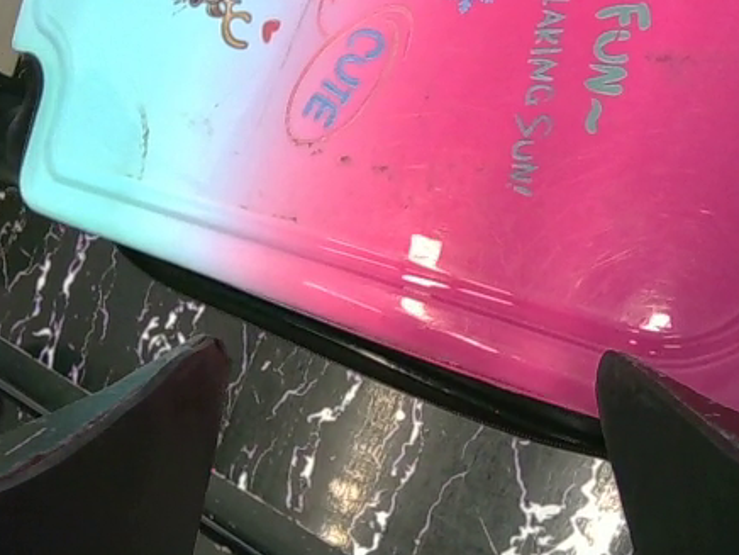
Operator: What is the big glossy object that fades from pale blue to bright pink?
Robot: It looks like a hard-shell case, such as a suitcase, with words and doodles on it.
Operator: At what distance from the camera does the spot @ <544, 123> appear? I need it in centimetres.
Robot: 20.4 cm
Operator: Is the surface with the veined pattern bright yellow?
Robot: No, it is dark with pale veins.
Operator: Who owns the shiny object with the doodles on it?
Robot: The photo doesn't show who owns it, so I can't tell.
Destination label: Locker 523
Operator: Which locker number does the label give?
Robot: Locker 523
